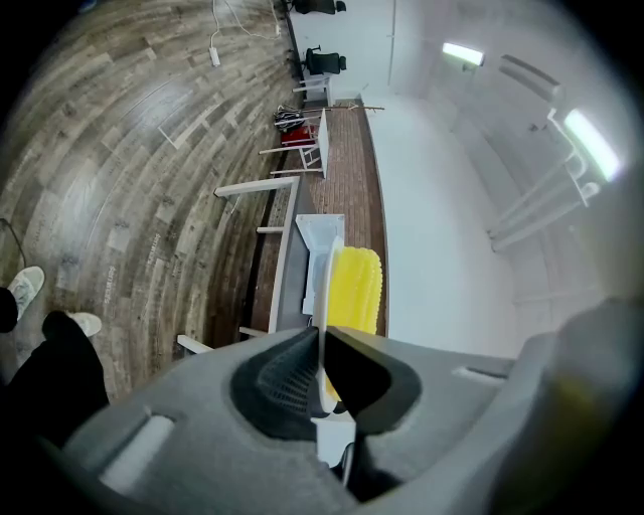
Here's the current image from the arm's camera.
Estimate depth: the spot at (454,202).
A: 0.56 meters B: 1.38 meters C: 2.17 meters D: 0.88 meters
B
Estimate depth: the corn seen at (357,293).
A: 0.13 meters B: 0.27 meters
A
Estimate depth: the spot at (234,182).
A: 2.02 meters B: 1.25 meters
B
